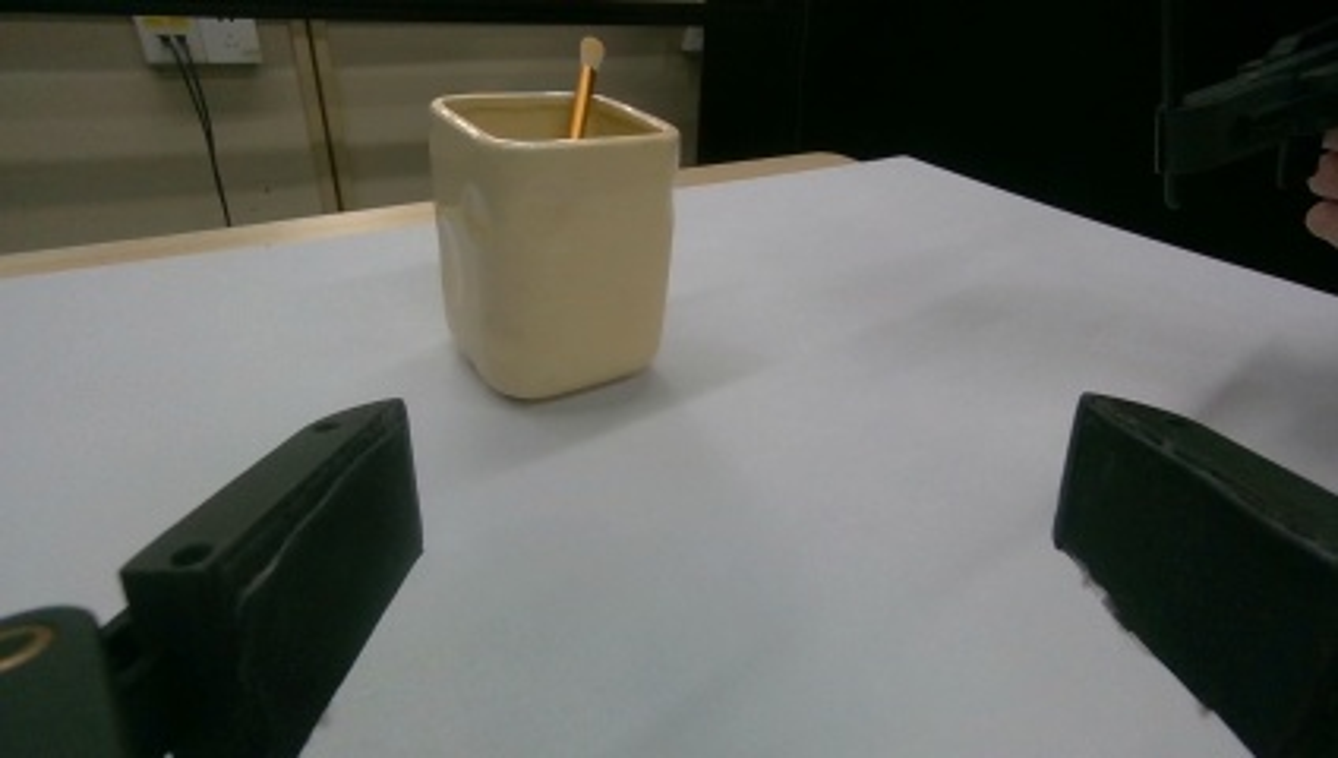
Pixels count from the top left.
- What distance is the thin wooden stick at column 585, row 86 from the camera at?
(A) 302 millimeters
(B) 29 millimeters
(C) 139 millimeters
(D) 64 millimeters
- A
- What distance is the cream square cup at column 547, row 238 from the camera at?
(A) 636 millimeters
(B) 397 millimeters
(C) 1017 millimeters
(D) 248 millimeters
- D
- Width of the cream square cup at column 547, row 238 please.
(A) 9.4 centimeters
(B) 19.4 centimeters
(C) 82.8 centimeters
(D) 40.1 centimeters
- A
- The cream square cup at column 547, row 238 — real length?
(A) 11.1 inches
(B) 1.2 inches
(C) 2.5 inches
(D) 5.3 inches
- D
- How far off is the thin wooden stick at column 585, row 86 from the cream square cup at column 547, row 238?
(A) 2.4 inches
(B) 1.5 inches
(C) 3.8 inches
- C
